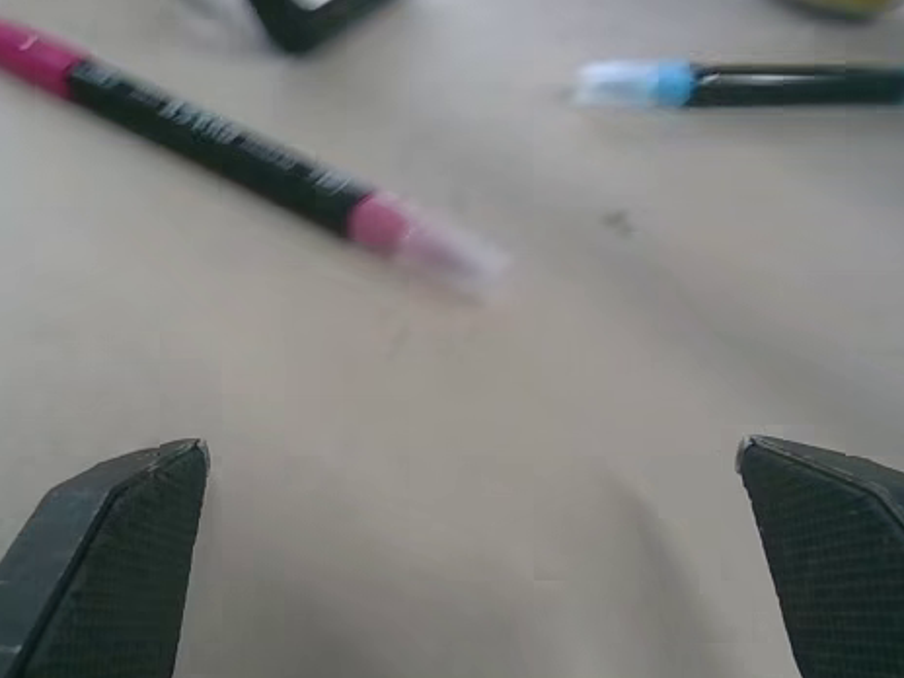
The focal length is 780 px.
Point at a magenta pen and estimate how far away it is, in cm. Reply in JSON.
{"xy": [363, 215], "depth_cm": 14.9}
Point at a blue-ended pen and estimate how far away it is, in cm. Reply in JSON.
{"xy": [610, 82], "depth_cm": 20.0}
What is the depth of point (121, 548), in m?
0.07
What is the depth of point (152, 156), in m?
0.16
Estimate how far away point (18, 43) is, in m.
0.17
